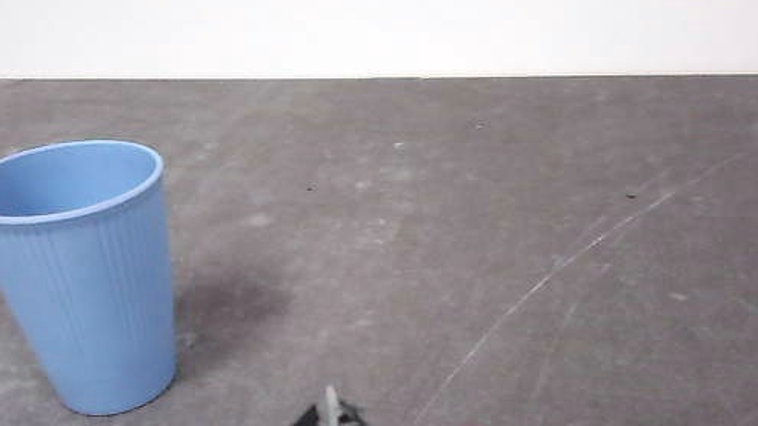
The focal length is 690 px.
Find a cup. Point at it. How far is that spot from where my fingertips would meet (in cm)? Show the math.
Where the fingertips would meet: pixel (329, 422), depth: about 13.4 cm
Cup: pixel (66, 222), depth: about 24.4 cm
Forward = object depth - fingertip depth = 24.4 - 13.4 = 11.0 cm
Right of the fingertips: about -9.3 cm
Down from the fingertips: about -4.9 cm
Straight-line distance = sqrt(forward^2 + right^2 + down^2) = sqrt(11.0^2 + (-9.3)^2 + (-4.9)^2) = 15.2 cm
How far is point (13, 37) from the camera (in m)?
0.78
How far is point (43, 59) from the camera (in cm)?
78.8
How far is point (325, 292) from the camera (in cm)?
40.0
